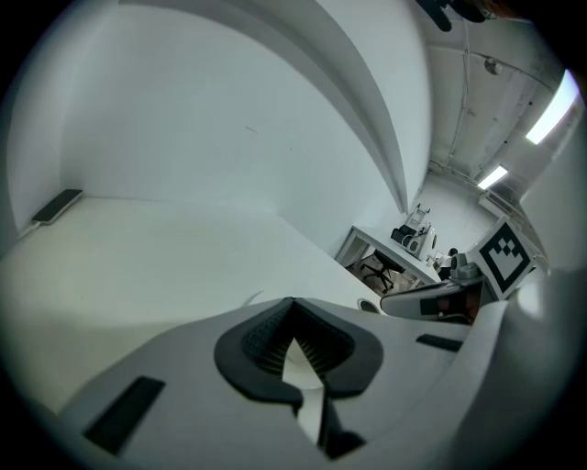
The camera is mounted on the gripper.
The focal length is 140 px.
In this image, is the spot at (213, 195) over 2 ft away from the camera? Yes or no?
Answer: no
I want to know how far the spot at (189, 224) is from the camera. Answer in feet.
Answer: The camera depth at the spot at (189, 224) is 1.0 ft.
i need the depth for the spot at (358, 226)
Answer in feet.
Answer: The depth of the spot at (358, 226) is 4.5 ft.
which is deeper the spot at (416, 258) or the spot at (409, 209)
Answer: Of the pair the spot at (416, 258) and the spot at (409, 209), the one farther out is the spot at (409, 209).
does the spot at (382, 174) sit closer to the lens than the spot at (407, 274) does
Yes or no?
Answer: yes
